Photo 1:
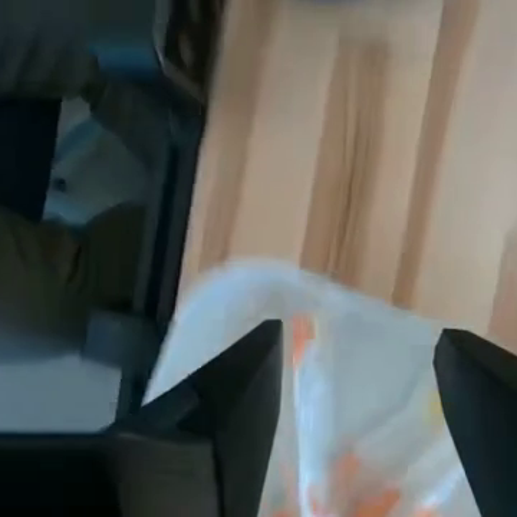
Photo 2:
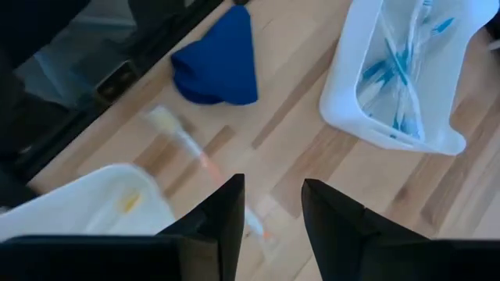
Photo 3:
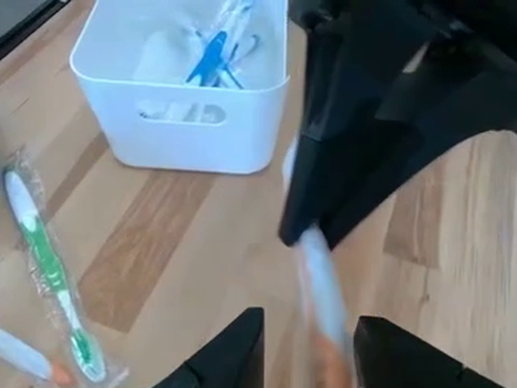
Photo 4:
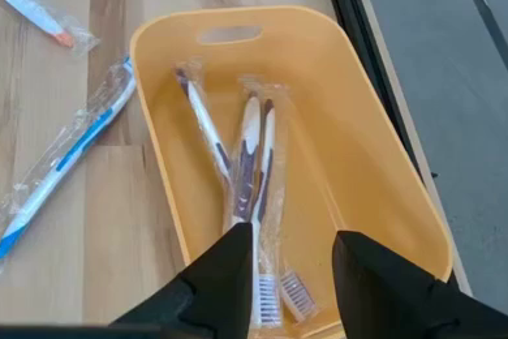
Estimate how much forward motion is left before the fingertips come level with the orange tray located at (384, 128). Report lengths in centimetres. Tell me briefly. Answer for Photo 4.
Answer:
The orange tray located at (384, 128) is 16.1 centimeters ahead.
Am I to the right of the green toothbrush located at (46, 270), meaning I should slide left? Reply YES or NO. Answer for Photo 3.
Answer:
YES
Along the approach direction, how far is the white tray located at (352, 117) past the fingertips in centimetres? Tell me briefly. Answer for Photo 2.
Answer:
About 14.6 centimeters, forward only.
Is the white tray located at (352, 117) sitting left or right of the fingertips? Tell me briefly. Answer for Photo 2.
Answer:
Confirmed: right.
